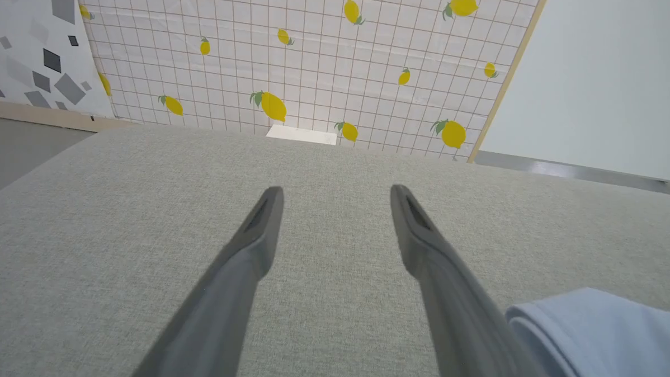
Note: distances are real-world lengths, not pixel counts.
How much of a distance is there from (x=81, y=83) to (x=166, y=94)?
0.314 meters

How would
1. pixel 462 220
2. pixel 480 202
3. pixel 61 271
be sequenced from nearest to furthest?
1. pixel 61 271
2. pixel 462 220
3. pixel 480 202

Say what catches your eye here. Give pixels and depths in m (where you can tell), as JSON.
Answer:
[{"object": "lemon-print grid panel", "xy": [316, 56], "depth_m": 0.774}, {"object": "shirt", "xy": [601, 337]}]

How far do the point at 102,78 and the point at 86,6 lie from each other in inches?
8.61

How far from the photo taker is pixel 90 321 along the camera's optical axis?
163 mm

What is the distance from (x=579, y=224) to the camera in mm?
312

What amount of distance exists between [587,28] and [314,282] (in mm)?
1175

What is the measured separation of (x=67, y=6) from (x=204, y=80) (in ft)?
1.451

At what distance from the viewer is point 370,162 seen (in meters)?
0.369

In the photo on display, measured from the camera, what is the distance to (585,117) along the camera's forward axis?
3.279 feet

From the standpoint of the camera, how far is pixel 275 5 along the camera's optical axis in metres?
0.699

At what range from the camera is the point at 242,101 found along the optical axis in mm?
872

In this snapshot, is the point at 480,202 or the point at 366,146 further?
the point at 366,146

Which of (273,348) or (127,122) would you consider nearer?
(273,348)

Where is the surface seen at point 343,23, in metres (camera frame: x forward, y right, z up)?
(0.721, 0.022, 0.453)

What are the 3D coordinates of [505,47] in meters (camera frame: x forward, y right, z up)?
(0.737, 0.475, 0.391)

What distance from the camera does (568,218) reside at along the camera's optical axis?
31.6 centimetres

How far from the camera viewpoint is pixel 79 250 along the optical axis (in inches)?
7.94
